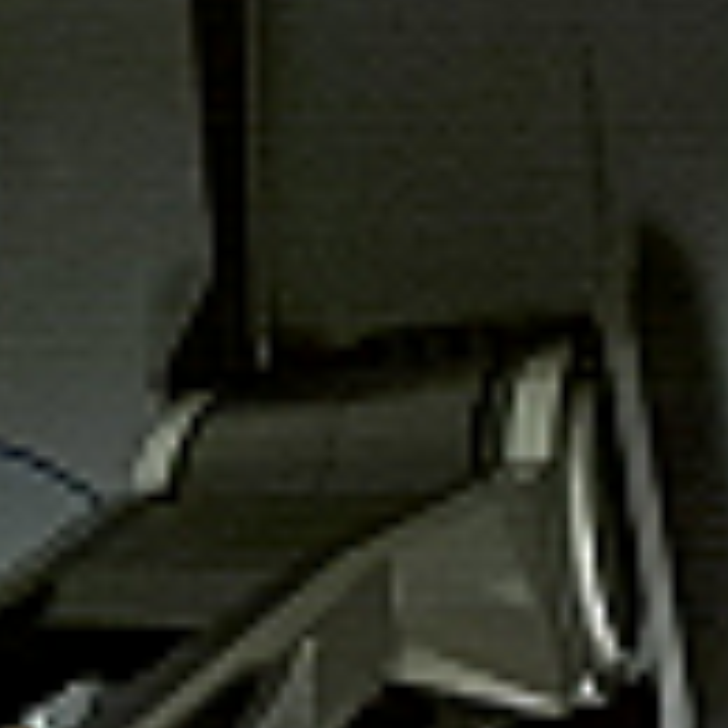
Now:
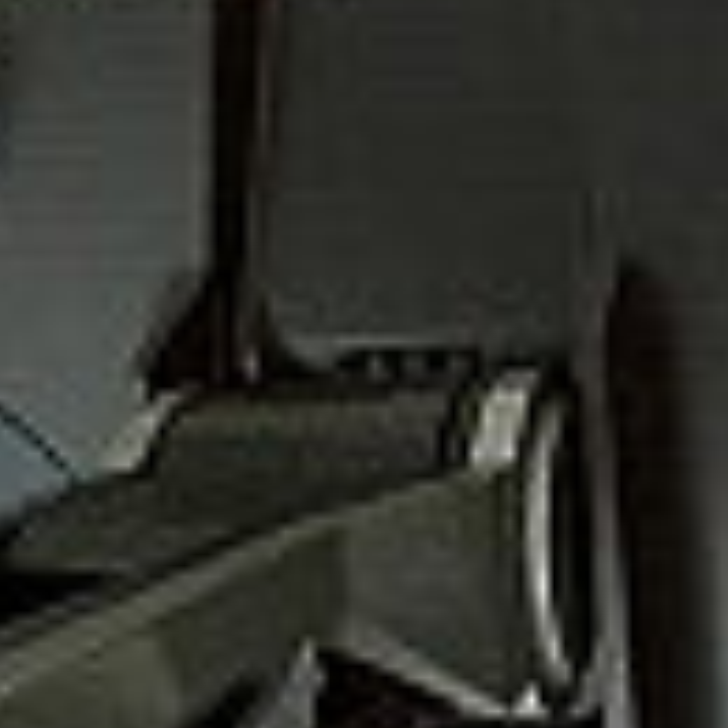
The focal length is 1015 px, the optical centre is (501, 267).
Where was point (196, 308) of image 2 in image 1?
[205, 306]
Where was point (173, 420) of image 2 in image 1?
[195, 434]
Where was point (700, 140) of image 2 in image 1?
[712, 94]
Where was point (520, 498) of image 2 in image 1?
[561, 489]
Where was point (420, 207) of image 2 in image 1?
[424, 180]
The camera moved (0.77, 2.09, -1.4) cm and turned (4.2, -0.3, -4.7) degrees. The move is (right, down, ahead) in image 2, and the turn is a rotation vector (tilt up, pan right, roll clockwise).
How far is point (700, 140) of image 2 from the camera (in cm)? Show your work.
Same point in image 1: (712, 94)
Lens distortion: small
With the camera's turn undone = (712, 94) rotated by (-4.2, 0.3, 4.7) degrees = (726, 187)
Shift in y = 187 - 140 = 47 px
Pixels from centre = 187 - 267 = -80 px
Depth = (focal length × move down - pixels from centre × move ahead) / shift = (1015 × 2.09 - (-80) × (-1.4)) / 47 = (2121.35 - 112) / 47 = 2009.35 / 47 = 42.8 cm
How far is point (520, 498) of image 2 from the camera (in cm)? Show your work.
Same point in image 1: (561, 489)
Lens distortion: small
With the camera's turn undone = (561, 489) rotated by (-4.2, 0.3, 4.7) degrees = (546, 573)
Shift in y = 573 - 498 = 75 px
Pixels from centre = 573 - 267 = 306 px
Depth = (focal length × move down - pixels from centre × move ahead) / shift = (1015 × 2.09 - 306 × (-1.4)) / 75 = (2121.35 - (-428.4)) / 75 = 2549.75 / 75 = 34.0 cm
